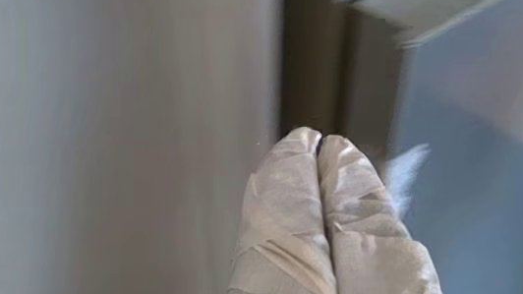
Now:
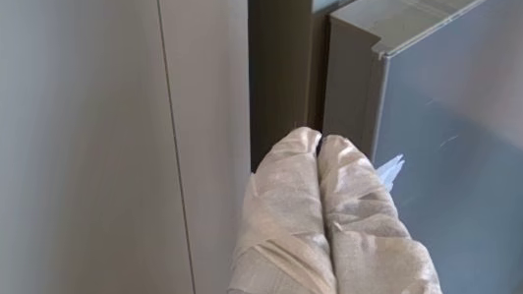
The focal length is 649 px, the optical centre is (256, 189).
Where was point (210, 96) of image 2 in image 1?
[235, 84]
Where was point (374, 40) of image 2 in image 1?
[395, 31]
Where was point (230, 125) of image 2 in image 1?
[253, 113]
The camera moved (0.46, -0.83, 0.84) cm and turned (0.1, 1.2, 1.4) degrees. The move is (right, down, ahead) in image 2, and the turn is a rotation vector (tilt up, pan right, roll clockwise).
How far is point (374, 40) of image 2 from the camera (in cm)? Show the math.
Match in image 1: (395, 31)
Lens distortion: small
Corrected for the turn = (395, 31) rotated by (-0.1, -1.2, -1.4) degrees = (377, 30)
Shift in y = 30 − 40 = -10 px
Pixels from centre = 30 − 189 = -159 px
Depth = (focal length × move down − pixels from centre × move ahead) / shift = (649 × (-0.83) − (-159) × 0.84) / (-10) = (-538.67 − (-133.56)) / (-10) = -405.11 / (-10) = 40.5 cm
